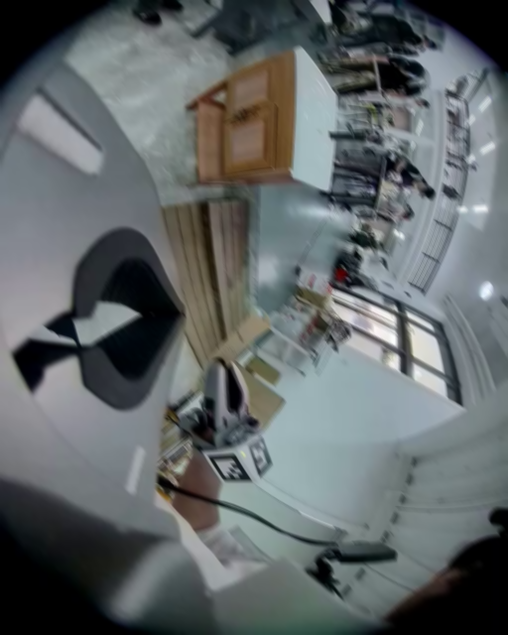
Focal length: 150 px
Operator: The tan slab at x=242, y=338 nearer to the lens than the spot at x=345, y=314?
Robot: yes
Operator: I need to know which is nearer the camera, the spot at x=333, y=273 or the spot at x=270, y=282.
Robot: spot at x=270, y=282
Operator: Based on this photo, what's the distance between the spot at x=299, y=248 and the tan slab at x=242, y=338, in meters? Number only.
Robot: 1.90
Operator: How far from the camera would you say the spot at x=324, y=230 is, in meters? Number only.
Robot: 2.23
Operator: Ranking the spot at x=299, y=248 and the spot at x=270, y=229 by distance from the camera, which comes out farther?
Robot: spot at x=299, y=248
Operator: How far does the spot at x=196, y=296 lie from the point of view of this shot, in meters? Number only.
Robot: 1.14
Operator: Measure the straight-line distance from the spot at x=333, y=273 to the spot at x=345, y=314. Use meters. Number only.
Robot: 1.53
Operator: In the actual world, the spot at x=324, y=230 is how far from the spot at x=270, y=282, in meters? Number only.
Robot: 1.63
